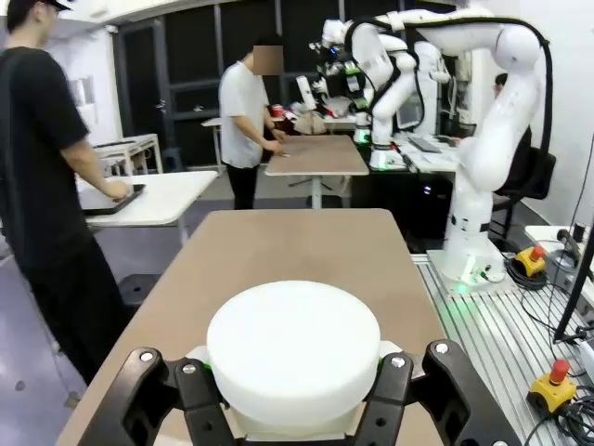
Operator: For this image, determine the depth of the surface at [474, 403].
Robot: 77 mm
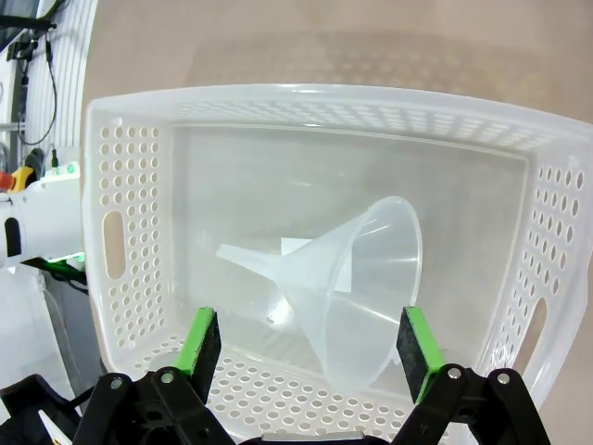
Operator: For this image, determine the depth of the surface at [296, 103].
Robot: 147 mm
